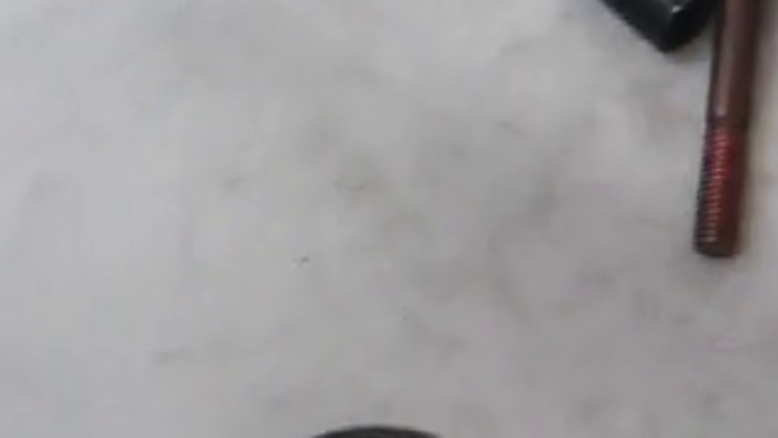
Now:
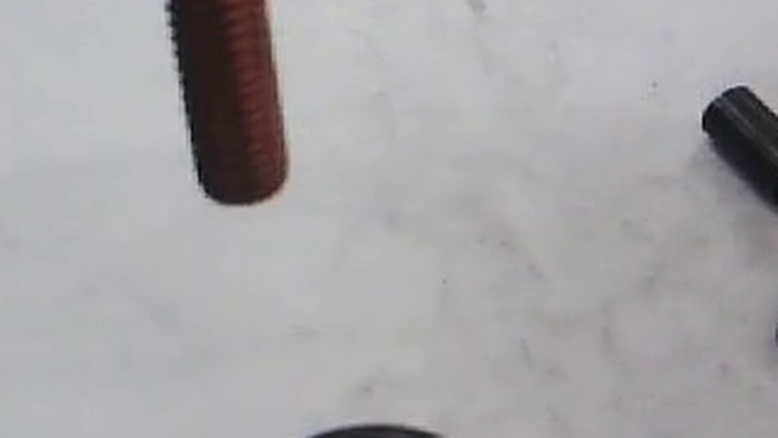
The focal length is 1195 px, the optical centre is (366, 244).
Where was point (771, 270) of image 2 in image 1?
[676, 150]
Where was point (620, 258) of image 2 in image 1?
[499, 173]
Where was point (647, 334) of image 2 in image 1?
[545, 272]
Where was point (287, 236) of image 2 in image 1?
[118, 236]
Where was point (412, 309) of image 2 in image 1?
[275, 302]
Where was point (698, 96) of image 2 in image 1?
out of view
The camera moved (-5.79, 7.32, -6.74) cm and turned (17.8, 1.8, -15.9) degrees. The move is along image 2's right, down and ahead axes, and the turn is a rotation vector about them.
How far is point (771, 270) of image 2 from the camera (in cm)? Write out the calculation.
Same point in image 1: (676, 150)
Lens distortion: small
With the camera's turn undone = (676, 150) rotated by (-17.8, -1.8, 15.9) degrees = (608, 608)
Parallax in y = 608 - 270 = 338 px
Pixels from centre = 608 - 244 = 364 px
Depth = (focal length × move down - pixels from centre × move ahead) / parallax = (1195 × 7.32 - 364 × (-6.74)) / 338 = (8747.4 - (-2453.36)) / 338 = 11200.76 / 338 = 33.1 cm
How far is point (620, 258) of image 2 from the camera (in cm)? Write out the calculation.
Same point in image 1: (499, 173)
Lens distortion: small
With the camera's turn undone = (499, 173) rotated by (-17.8, -1.8, 15.9) degrees = (427, 581)
Parallax in y = 581 - 258 = 323 px
Pixels from centre = 581 - 244 = 337 px
Depth = (focal length × move down - pixels from centre × move ahead) / parallax = (1195 × 7.32 - 337 × (-6.74)) / 323 = (8747.4 - (-2271.38)) / 323 = 11018.78 / 323 = 34.1 cm
